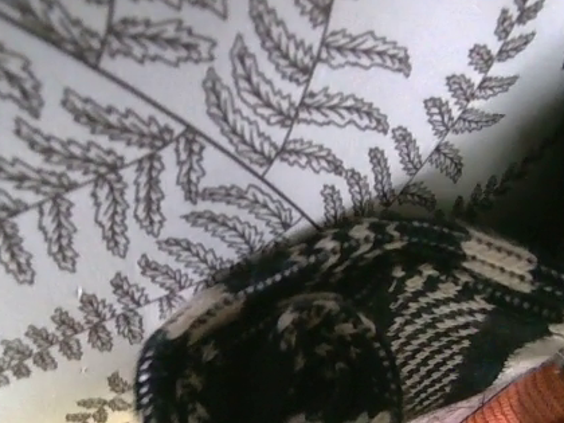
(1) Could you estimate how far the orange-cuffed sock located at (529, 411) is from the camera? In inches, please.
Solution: 7.4 inches
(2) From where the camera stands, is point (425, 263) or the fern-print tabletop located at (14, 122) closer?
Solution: the fern-print tabletop located at (14, 122)
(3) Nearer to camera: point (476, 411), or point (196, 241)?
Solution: point (196, 241)
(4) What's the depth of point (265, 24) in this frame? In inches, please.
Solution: 2.0 inches
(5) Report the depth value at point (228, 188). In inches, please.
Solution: 2.5 inches
